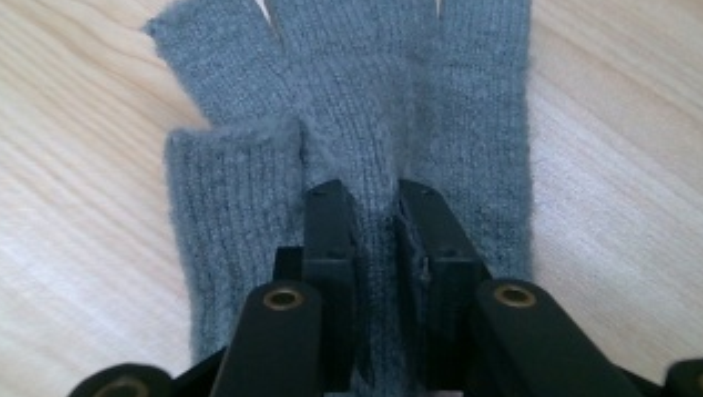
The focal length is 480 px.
- am i right that the grey fingerless glove located at (358, 131) is further from camera than point (23, 151)
True or false?
- false
- which is deeper point (497, 18) or point (508, 287)
- point (497, 18)
- Let me know the depth of point (29, 207). Round it.
- roughly 14 centimeters
